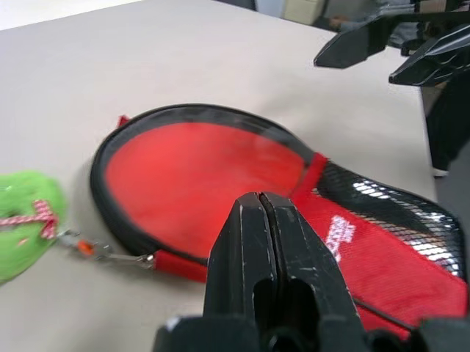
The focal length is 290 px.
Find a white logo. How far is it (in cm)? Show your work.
Location: (341, 230)
Endpoints: (327, 235), (350, 242)
Span in pixels = √((350 − 327)² + (242 − 235)²) = 24 px
Real span ≈ 1.4 cm
Depth = focal length × real span / span in pixels = 290 × 1.4 / 24 = 16.9 cm
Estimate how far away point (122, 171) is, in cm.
20.0
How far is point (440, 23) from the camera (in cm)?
18.8
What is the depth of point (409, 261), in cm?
18.4
